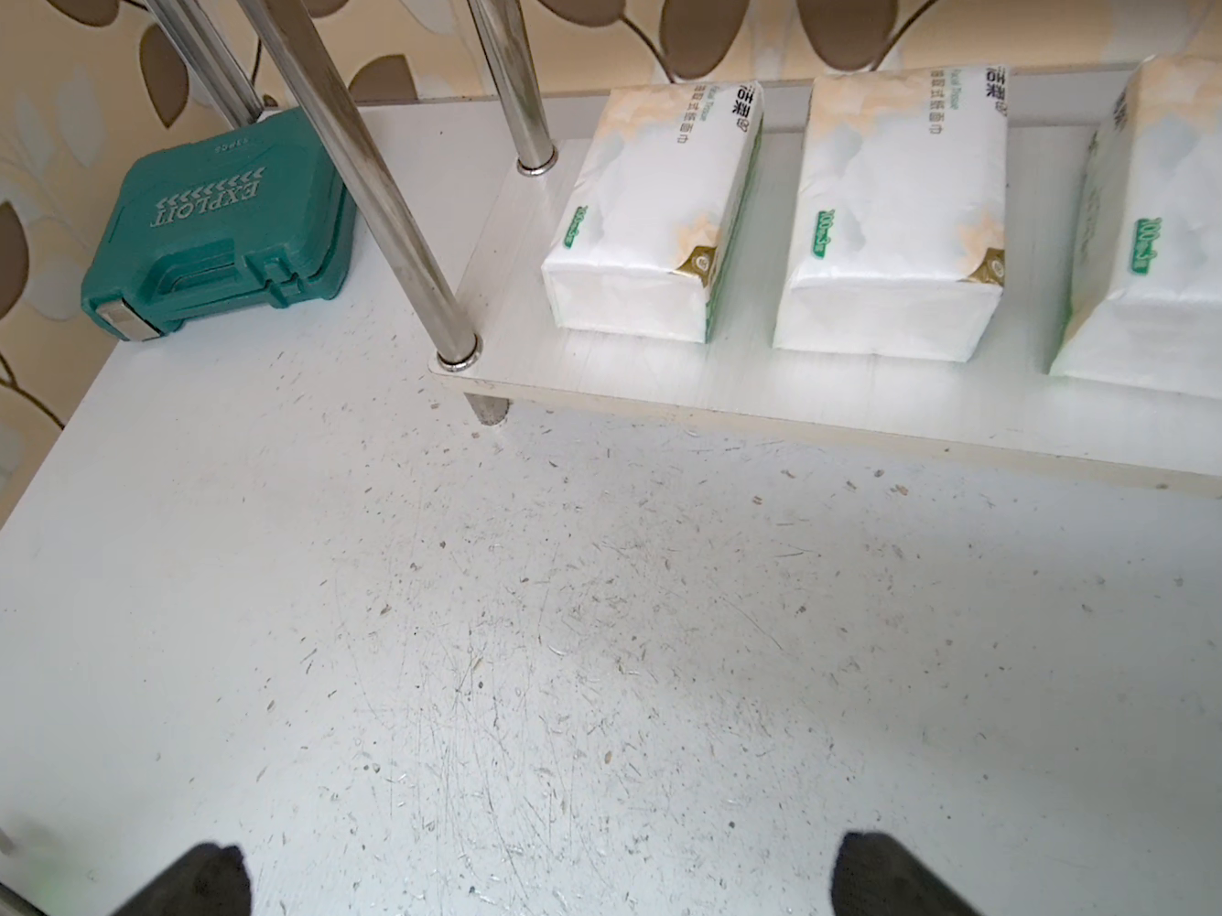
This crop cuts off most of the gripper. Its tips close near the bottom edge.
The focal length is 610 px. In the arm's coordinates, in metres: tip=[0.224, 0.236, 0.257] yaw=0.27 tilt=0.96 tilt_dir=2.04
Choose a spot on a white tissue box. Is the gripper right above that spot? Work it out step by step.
White tissue box: at (643, 234)
Going straight down, the gripper lands at: (662, 871)
Error right in the picture ≈ 0.027 m, after correcting for the viewing angle (in raw pixels, the point is left of the landing spot)
Error up in the picture ≈ 0.274 m
Picture right, in the arm's axes = (cos(yaw), sin(yaw)) = (cos(0.27), sin(0.27)) = (0.964, 0.267)
Picture up, in the arm's axes = (-sin(yaw), cos(yaw)) = (-0.267, 0.964)
Move = error right * picture right + error up * picture up = 0.027 * (0.964, 0.267) + 0.274 * (-0.267, 0.964) = (-0.047, 0.271) m
Target = tip + move = (0.224, 0.236) + (-0.047, 0.271) = (0.177, 0.507) m
Length of the move = sqrt((-0.047)^2 + 0.271^2) = 0.275 m
Lined up (within 0.02 m)? 0.275 >= 0.02, so no
